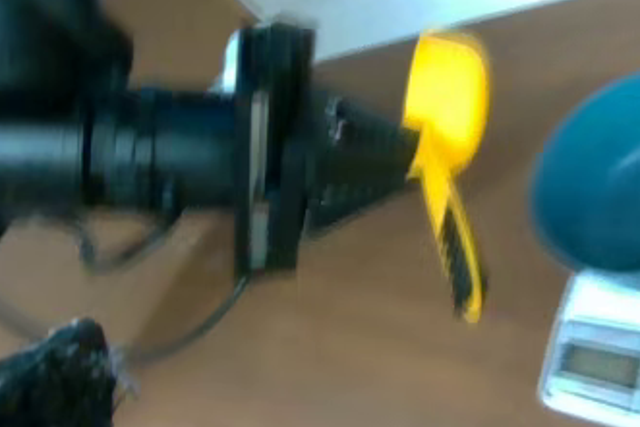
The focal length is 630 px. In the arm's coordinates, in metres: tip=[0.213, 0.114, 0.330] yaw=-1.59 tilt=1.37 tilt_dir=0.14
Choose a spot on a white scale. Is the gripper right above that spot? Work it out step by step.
White scale: pixel (633, 341)
Where the gripper would land: below the image
Error right in the image ≈ -0.063 m
Error up in the image ≈ 0.186 m
Image right, in the arm's axes = (cos(yaw), sin(yaw)) = (cos(-1.59), sin(-1.59)) = (-0.019, -1.000)
Image up, in the arm's axes = (-sin(yaw), cos(yaw)) = (1.000, -0.019)
Move = error right * image right + error up * image up = -0.063 * (-0.019, -1.000) + 0.186 * (1.000, -0.019) = (0.187, 0.059) m
New position = tip + move = (0.213, 0.114) + (0.187, 0.059) = (0.400, 0.173) m
Distance to move = sqrt(0.187^2 + 0.059^2) = 0.196 m
Lined up (within 0.02 m)? 0.196 >= 0.02, so no
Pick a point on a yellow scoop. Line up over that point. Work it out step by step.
Yellow scoop: pixel (447, 84)
Where the gripper would land: below the image
Error right in the image ≈ -0.028 m
Error up in the image ≈ 0.158 m
Image right, in the arm's axes = (cos(yaw), sin(yaw)) = (cos(-1.59), sin(-1.59)) = (-0.019, -1.000)
Image up, in the arm's axes = (-sin(yaw), cos(yaw)) = (1.000, -0.019)
Move = error right * image right + error up * image up = -0.028 * (-0.019, -1.000) + 0.158 * (1.000, -0.019) = (0.159, 0.025) m
New position = tip + move = (0.213, 0.114) + (0.159, 0.025) = (0.372, 0.139) m
Distance to move = sqrt(0.159^2 + 0.025^2) = 0.161 m
Lined up before moving (within 0.02 m)? 0.161 >= 0.02, so no
